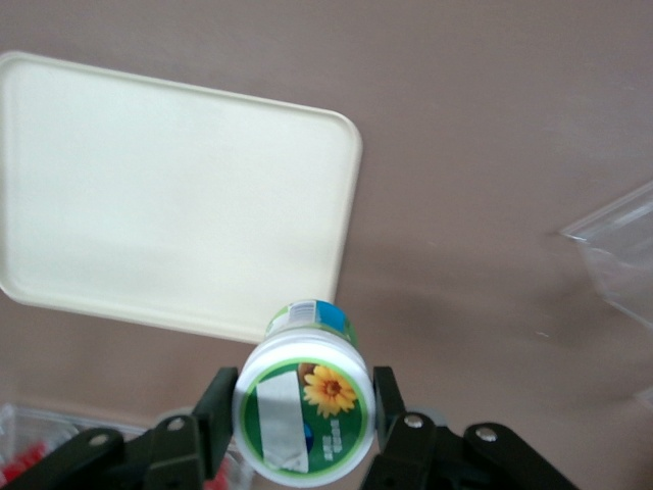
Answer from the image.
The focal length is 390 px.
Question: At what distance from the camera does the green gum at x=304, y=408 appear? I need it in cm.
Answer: 13.9 cm

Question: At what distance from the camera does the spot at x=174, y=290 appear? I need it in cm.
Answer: 45.5 cm

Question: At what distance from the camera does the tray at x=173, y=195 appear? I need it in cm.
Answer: 42.9 cm

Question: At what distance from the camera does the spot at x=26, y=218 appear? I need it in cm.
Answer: 43.7 cm

